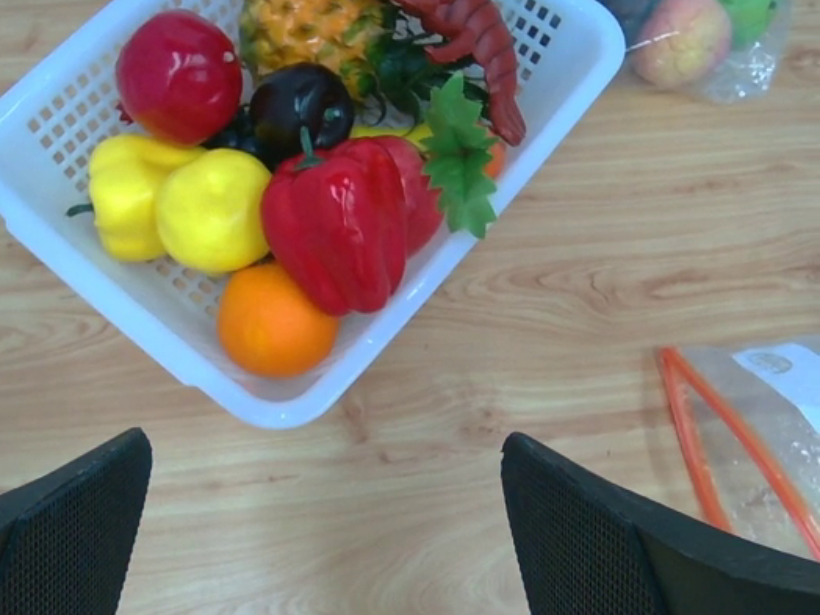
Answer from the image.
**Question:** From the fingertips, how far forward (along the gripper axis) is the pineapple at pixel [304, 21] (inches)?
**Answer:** 13.0

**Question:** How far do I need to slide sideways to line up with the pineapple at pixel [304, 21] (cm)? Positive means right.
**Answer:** -1.7

